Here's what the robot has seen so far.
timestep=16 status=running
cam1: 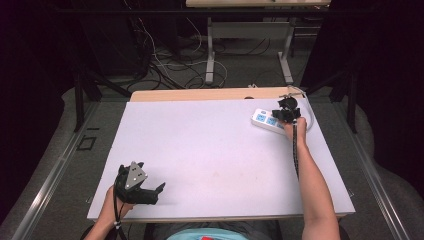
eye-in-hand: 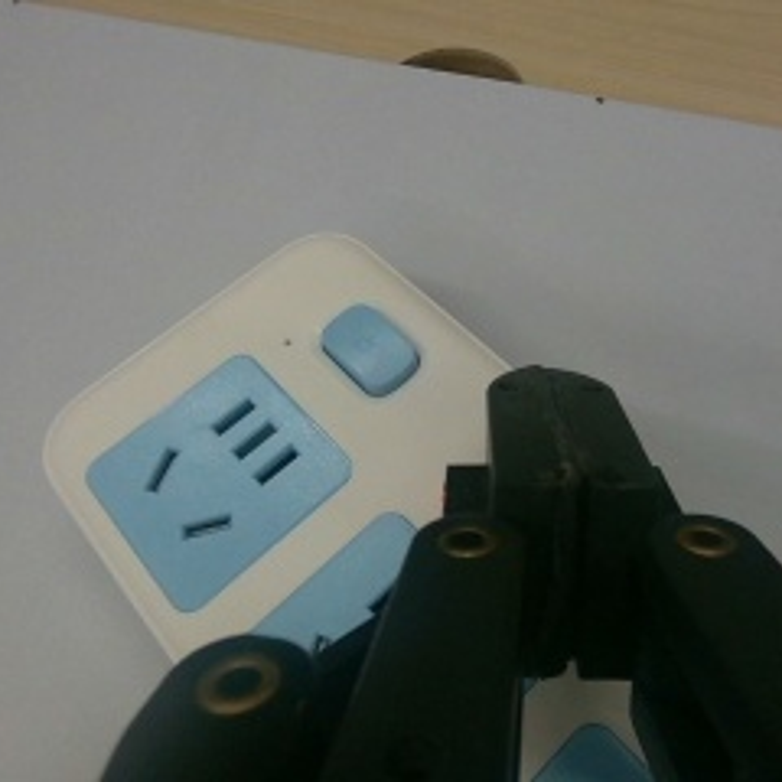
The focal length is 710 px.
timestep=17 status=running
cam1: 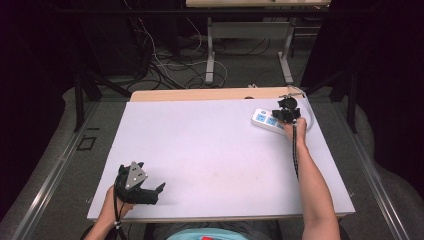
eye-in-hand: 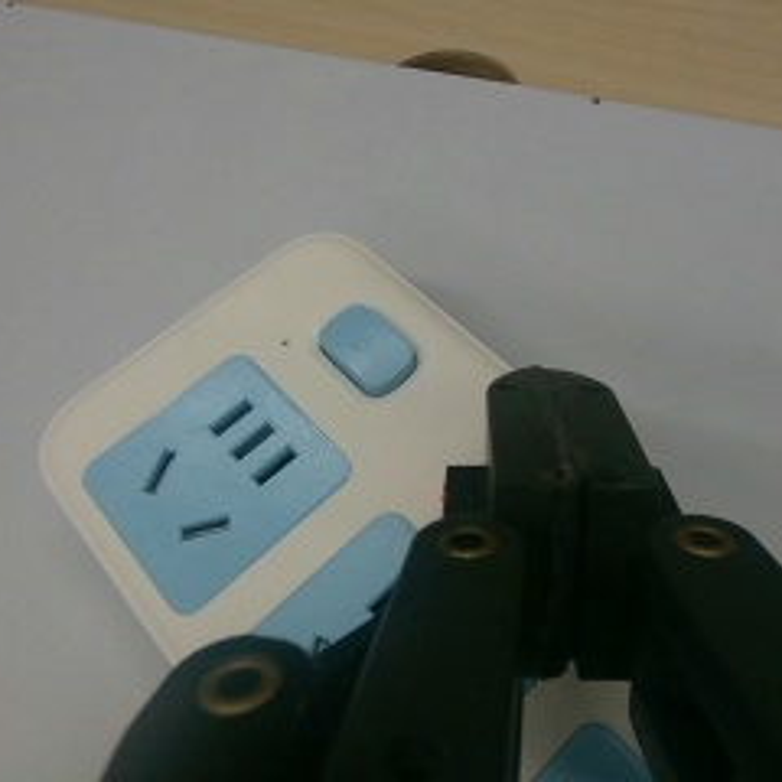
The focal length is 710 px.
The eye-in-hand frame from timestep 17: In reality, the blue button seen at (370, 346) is 1.2 cm wide.
